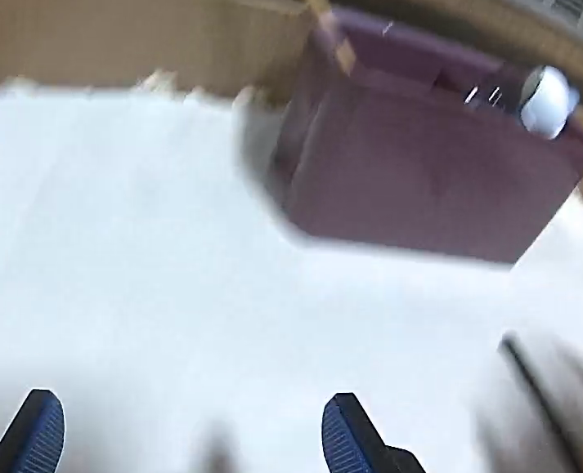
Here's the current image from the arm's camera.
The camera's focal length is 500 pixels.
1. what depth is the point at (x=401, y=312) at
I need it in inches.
10.4 in.
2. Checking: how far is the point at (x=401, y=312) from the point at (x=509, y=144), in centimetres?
10.6 cm.
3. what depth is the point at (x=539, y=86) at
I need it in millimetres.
283 mm.
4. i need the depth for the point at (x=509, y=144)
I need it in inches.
9.6 in.
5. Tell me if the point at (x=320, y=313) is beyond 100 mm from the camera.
Yes.
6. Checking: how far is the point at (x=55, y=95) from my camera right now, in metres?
0.305 m.
